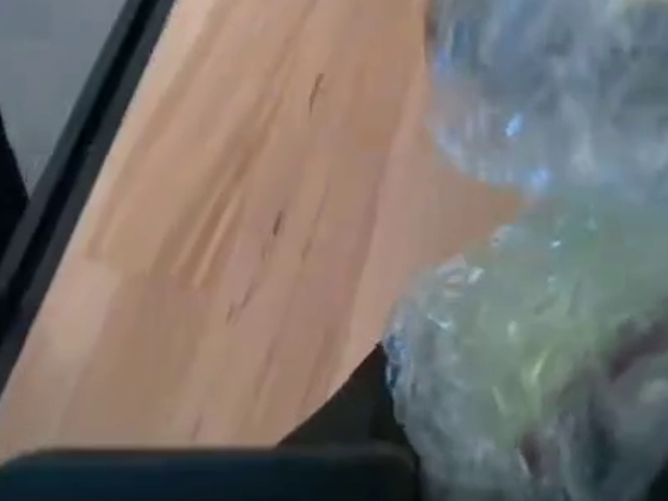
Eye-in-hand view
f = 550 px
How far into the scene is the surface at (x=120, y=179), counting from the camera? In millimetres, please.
206 millimetres
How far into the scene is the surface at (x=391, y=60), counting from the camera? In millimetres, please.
214 millimetres
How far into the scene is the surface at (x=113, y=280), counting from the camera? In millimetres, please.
194 millimetres
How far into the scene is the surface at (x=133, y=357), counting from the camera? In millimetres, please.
185 millimetres
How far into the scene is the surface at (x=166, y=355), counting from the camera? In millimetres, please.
184 millimetres
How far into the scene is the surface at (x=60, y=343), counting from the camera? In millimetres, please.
188 millimetres
